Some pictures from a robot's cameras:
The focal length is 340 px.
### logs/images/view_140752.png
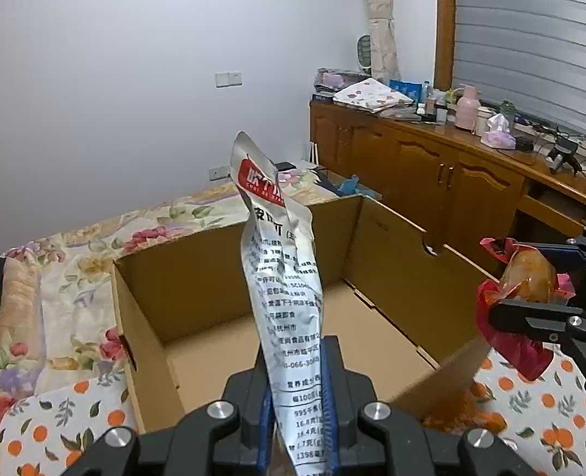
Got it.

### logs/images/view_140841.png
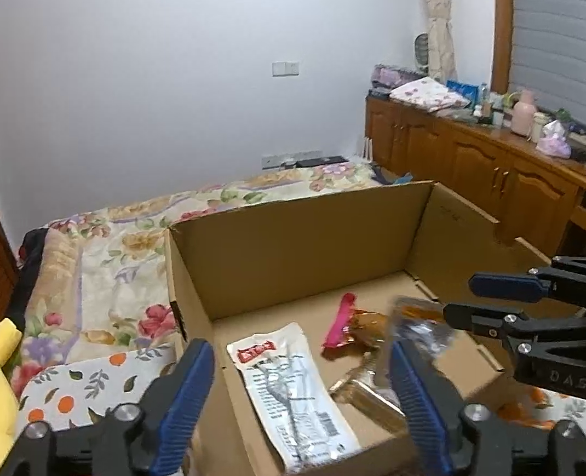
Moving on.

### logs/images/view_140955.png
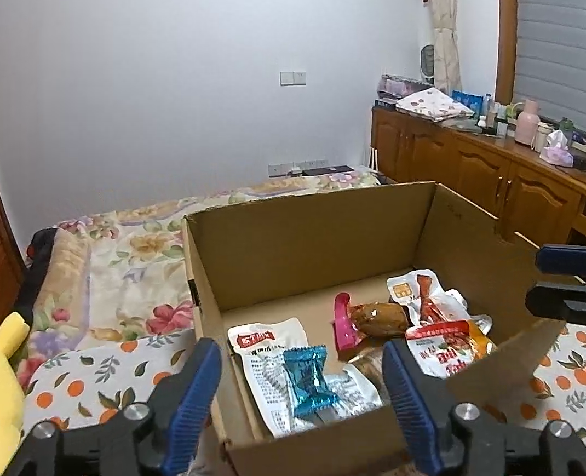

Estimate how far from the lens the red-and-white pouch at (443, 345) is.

Approximately 0.28 meters

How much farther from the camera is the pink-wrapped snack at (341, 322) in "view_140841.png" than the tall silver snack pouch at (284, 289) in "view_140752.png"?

0.22 meters

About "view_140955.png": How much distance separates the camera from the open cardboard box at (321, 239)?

Approximately 0.37 meters

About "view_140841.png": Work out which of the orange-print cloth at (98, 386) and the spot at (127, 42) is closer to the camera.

The orange-print cloth at (98, 386)

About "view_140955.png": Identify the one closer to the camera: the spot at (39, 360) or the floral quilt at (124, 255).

The spot at (39, 360)

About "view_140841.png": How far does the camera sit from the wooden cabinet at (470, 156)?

Approximately 1.47 meters

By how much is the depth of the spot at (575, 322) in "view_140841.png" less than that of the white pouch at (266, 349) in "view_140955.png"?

0.19 meters

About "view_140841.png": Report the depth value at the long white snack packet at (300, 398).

Approximately 0.26 meters

